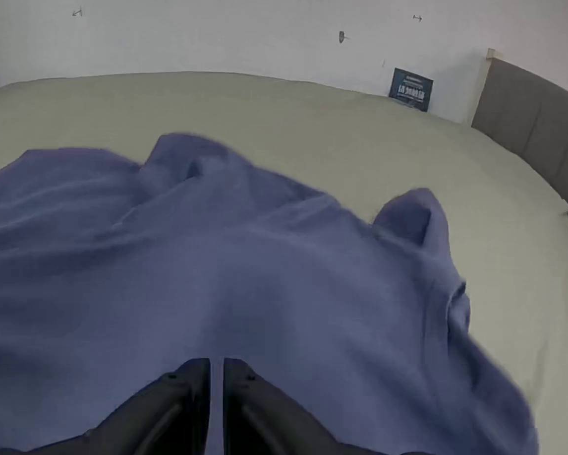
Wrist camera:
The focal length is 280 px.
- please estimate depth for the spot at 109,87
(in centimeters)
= 61.5
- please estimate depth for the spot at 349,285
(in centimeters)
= 21.6
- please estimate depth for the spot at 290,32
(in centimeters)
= 82.2
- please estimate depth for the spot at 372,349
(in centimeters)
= 18.4
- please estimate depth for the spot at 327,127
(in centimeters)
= 50.6
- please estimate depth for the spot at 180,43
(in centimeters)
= 80.4
